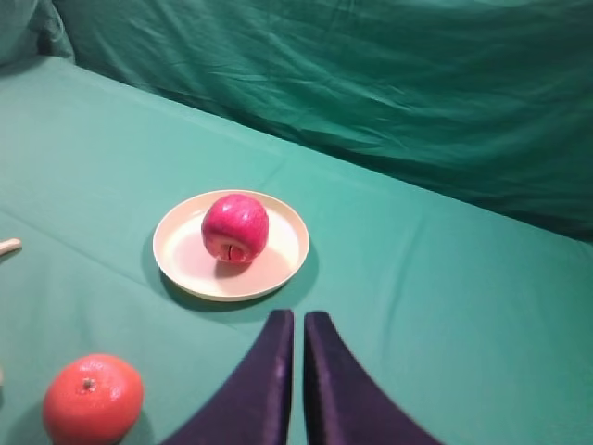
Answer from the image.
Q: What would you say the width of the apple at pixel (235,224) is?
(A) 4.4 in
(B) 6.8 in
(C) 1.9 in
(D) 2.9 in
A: D
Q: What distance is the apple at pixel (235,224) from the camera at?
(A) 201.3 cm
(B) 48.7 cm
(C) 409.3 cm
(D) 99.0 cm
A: B
